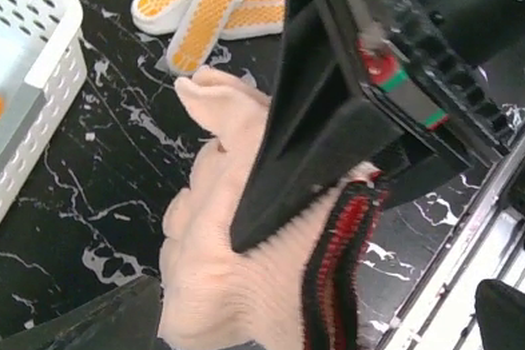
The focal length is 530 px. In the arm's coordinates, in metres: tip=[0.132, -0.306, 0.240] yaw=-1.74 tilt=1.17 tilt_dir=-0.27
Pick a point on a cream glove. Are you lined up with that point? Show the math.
Cream glove: at (283, 294)
Where the gripper would land if lowered straight down: (307, 297)
Gap right in the image ≈ -0.005 m
Gap up in the image ≈ 0.004 m
Image right, in the arm's axes = (cos(yaw), sin(yaw)) = (cos(-1.74), sin(-1.74)) = (-0.168, -0.986)
Image up, in the arm's axes = (-sin(yaw), cos(yaw)) = (0.986, -0.168)
Move = gap right × image right + gap up × image up = -0.005 × (-0.168, -0.986) + 0.004 × (0.986, -0.168) = (0.005, 0.004) m
Goal = tip + move = (0.132, -0.306) + (0.005, 0.004) = (0.137, -0.302) m
Distance to move = √(0.005² + 0.004²) = 0.006 m
Lined up (within 0.02 m)? 0.006 < 0.02, so yes
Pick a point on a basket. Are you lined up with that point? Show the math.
Basket: at (2, 26)
Where the gripper would land if lowered straight down: (307, 297)
Gap right in the image ≈ -0.185 m
Gap up in the image ≈ 0.214 m
Image right, in the arm's axes = (cos(yaw), sin(yaw)) = (cos(-1.74), sin(-1.74)) = (-0.168, -0.986)
Image up, in the arm's axes = (-sin(yaw), cos(yaw)) = (0.986, -0.168)
Move = gap right × image right + gap up × image up = -0.185 × (-0.168, -0.986) + 0.214 × (0.986, -0.168) = (0.242, 0.146) m
Goal = tip + move = (0.132, -0.306) + (0.242, 0.146) = (0.374, -0.160) m
Distance to move = √(0.242² + 0.146²) = 0.283 m
Lined up (within 0.02 m)? 0.283 ≥ 0.02, so no
